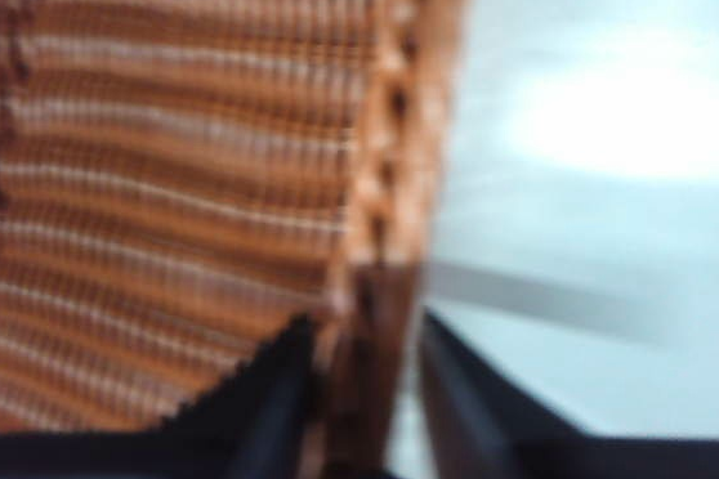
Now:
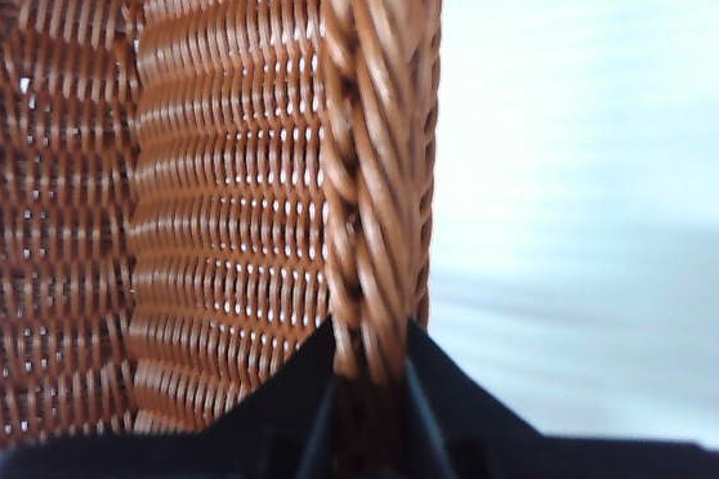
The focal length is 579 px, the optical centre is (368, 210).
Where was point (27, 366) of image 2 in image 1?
out of view
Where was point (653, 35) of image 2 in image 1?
out of view
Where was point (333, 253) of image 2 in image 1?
moved
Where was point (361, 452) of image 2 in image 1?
moved
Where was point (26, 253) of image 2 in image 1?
out of view
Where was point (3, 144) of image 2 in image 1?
out of view
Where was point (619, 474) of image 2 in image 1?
on the gripper
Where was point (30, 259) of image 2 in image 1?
out of view
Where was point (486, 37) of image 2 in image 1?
out of view
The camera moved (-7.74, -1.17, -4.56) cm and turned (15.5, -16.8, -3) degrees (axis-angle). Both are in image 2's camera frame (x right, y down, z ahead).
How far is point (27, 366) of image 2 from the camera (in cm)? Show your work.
Match in image 1: out of view, so can't triangulate
Depth by eye ≈ 22.4 cm
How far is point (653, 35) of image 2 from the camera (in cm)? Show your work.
Match in image 1: out of view, so can't triangulate
Depth by eye ≈ 25.5 cm
